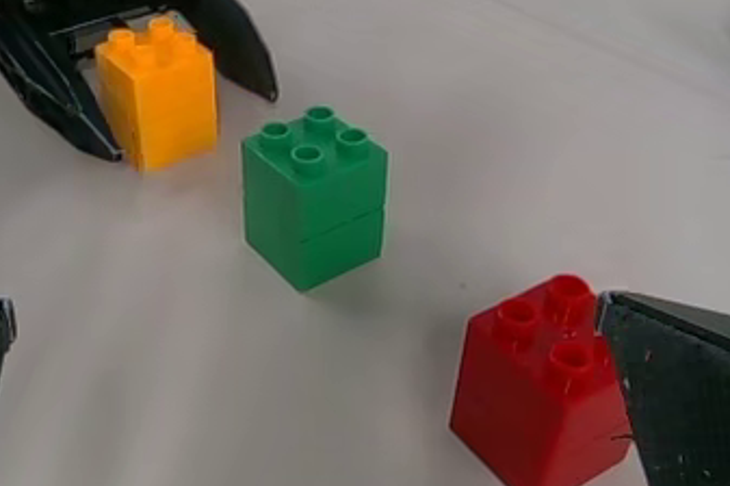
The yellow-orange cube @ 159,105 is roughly 4.3 cm across.
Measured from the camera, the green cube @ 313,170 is 23.7 cm away.
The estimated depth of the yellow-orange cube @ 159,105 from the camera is 29.6 cm.
